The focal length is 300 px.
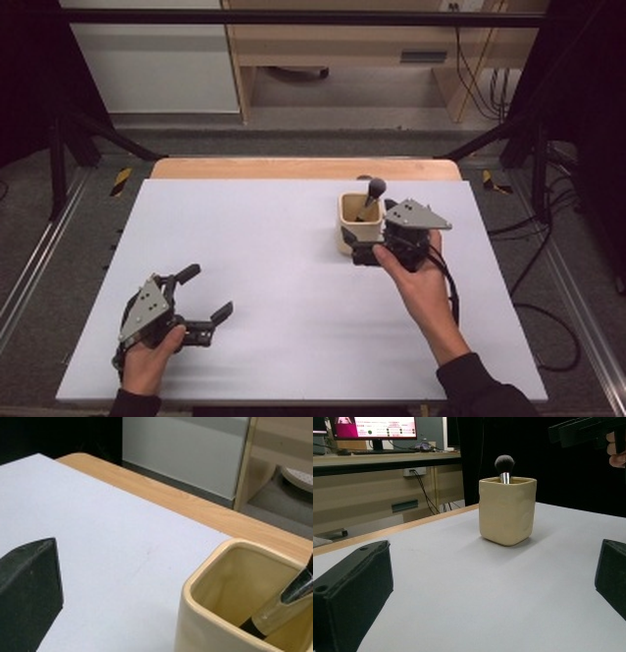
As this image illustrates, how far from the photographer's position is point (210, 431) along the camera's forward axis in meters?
1.475

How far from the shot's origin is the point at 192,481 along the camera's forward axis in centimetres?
169.5

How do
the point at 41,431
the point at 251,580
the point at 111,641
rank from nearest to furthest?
the point at 251,580 → the point at 111,641 → the point at 41,431

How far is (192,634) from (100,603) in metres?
0.154

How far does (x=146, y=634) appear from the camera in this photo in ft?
0.927

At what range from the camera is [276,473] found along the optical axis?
6.368ft

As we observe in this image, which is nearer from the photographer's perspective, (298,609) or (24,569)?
(24,569)

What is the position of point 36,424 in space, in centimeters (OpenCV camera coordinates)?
(-57.8, -53.5, 149.4)

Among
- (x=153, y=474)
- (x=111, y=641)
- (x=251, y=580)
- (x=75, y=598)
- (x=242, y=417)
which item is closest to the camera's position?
(x=251, y=580)

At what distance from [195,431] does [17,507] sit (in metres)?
1.251

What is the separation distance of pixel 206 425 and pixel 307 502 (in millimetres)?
760

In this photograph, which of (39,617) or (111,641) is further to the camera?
(111,641)

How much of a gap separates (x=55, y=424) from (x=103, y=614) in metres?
1.489

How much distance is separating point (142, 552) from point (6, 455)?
1.338 meters

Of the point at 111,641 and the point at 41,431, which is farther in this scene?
the point at 41,431

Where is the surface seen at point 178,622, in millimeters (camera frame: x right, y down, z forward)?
(14, 55, 189)

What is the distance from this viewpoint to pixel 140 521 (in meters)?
0.430

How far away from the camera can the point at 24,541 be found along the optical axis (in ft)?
1.275

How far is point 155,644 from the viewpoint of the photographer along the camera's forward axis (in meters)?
0.274

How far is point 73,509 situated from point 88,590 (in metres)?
0.165

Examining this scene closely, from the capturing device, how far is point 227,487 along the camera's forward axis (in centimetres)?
156.4

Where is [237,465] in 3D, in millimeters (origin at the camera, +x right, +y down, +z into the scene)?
(401, -345, 1469)

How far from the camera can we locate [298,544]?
424 millimetres
